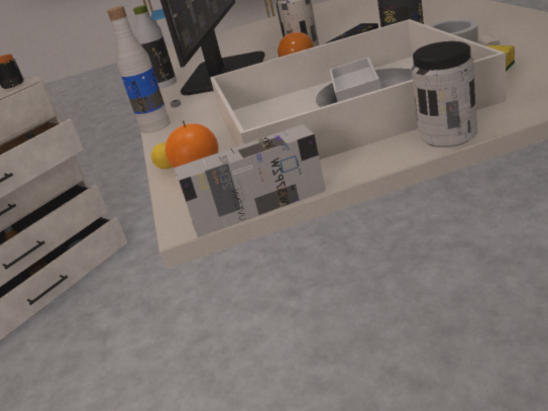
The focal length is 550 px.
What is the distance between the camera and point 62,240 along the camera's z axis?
2073 millimetres

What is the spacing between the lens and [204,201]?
67.1 centimetres

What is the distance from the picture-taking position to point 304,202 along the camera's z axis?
709mm

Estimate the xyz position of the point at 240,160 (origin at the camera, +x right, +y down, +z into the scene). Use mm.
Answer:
(-40, -55, 661)

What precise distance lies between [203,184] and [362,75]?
0.430 metres

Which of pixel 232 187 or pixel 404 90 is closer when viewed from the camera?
pixel 232 187

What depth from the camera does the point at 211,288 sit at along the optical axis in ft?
6.264

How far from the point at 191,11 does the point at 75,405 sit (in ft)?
3.790

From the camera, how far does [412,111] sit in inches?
31.44

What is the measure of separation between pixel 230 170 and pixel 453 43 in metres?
0.339

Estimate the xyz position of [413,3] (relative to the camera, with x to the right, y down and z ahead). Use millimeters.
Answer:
(281, -408, 1098)

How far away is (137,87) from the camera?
99.3cm

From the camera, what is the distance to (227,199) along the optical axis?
0.679 meters

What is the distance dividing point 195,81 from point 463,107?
0.687 metres

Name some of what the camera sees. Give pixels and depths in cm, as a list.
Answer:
- bottle (154,46): 122.6 cm

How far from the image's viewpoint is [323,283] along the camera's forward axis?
71.16 inches
